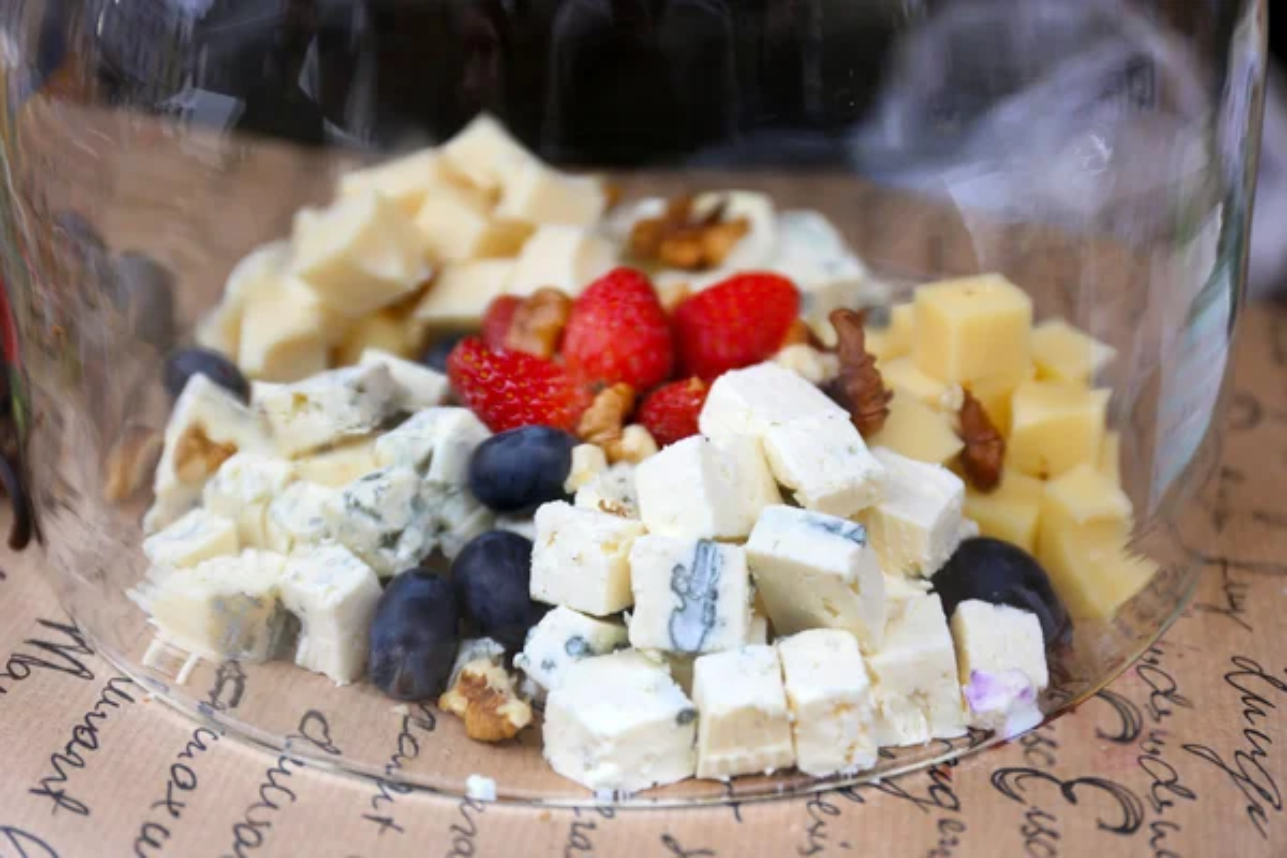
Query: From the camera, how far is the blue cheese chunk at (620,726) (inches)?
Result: 12.9 in
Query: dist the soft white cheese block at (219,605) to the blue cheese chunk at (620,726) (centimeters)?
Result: 7.8 cm
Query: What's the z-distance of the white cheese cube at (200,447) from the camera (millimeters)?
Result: 392 mm
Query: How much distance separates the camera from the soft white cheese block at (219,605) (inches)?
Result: 14.2 in
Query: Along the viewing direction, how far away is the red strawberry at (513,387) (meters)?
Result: 0.393 m
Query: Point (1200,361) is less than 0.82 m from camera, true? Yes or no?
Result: yes
